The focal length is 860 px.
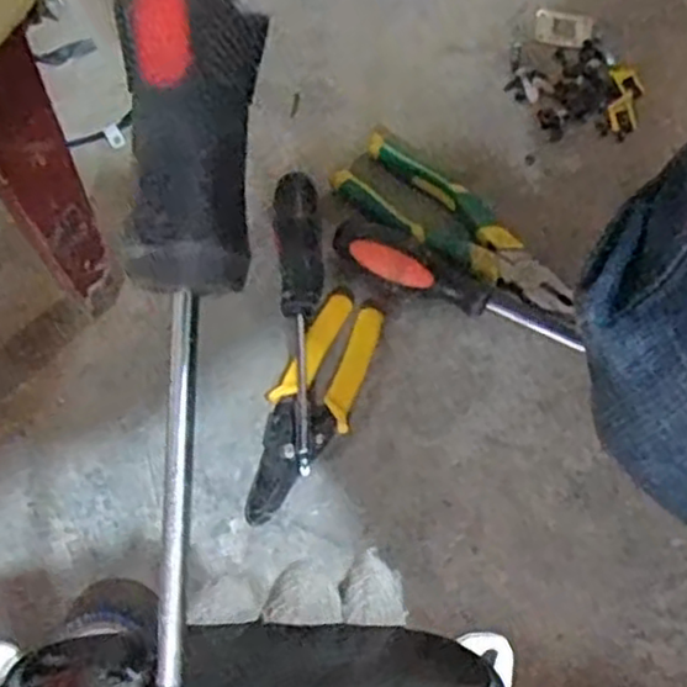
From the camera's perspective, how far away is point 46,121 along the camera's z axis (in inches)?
16.83

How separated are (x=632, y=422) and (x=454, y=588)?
27.0 centimetres

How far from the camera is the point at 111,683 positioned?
19.5 cm

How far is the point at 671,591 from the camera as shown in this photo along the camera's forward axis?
515mm

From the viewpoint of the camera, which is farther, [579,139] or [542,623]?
[579,139]

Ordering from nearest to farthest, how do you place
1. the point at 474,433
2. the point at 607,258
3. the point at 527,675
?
the point at 607,258, the point at 527,675, the point at 474,433

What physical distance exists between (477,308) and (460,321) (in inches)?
0.66

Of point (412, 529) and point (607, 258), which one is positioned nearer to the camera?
point (607, 258)

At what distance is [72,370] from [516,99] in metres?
0.398

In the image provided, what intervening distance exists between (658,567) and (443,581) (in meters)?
0.131

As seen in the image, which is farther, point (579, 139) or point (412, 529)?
point (579, 139)

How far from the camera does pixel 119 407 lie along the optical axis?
0.558 metres

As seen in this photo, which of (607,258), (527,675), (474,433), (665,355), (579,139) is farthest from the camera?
(579,139)

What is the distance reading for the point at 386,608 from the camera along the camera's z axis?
9.80 inches

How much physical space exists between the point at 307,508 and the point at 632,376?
0.300 meters

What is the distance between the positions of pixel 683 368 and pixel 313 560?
1.036 ft

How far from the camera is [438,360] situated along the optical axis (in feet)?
1.911

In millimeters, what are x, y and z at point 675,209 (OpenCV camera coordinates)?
(106, -42, 280)

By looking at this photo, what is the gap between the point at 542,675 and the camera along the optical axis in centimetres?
48.9

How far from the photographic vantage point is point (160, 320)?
589mm

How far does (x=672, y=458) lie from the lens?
0.261m

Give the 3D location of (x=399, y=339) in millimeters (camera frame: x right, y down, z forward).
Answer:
(37, -2, 585)

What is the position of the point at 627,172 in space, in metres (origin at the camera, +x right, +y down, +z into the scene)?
(0.211, -0.127, 0.656)
